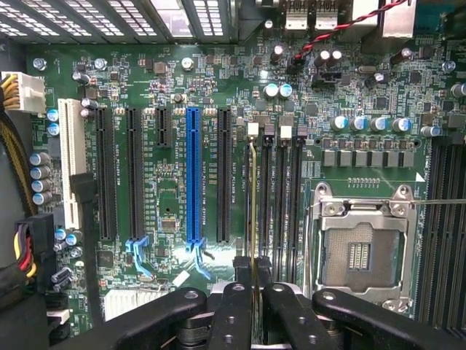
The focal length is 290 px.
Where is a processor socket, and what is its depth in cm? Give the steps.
Pixel: (362, 236)
Edge pixels: (317, 245), (414, 249)
Span in the image = √((414 − 317)² + (249 − 245)²) = 97 px
Actual span ≈ 6.9 cm
Distance = focal length × actual span / span in the image = 290 × 6.9 / 97 = 20.6 cm
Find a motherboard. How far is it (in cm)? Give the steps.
Pixel: (223, 153)
Edge pixels: (44, 188), (428, 169)
Span in the image = √((428 − 44)² + (188 − 169)²) = 384 px
Actual span ≈ 27.1 cm
Distance = focal length × actual span / span in the image = 290 × 27.1 / 384 = 20.5 cm
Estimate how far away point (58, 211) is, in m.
0.205
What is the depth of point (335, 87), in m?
0.191
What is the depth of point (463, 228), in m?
0.198
